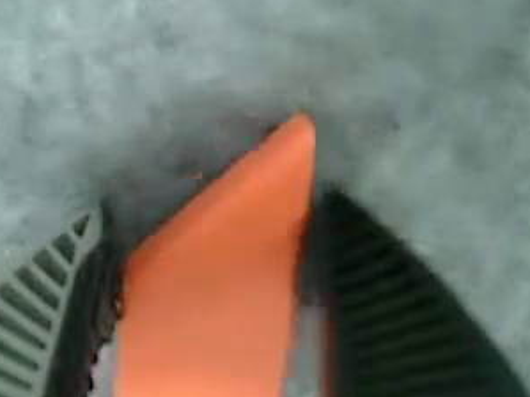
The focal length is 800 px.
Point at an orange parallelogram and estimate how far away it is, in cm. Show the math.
Location: (204, 334)
Endpoints: (124, 315), (289, 338)
Size in pixels = √((289 − 124)² + (338 − 315)²) = 167 px
True size ≈ 2.5 cm
Depth = focal length × true size ÷ size in pixels = 800 × 2.5 ÷ 167 = 12.0 cm
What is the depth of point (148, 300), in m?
0.115
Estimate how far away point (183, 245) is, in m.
0.111
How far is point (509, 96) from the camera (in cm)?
11.1
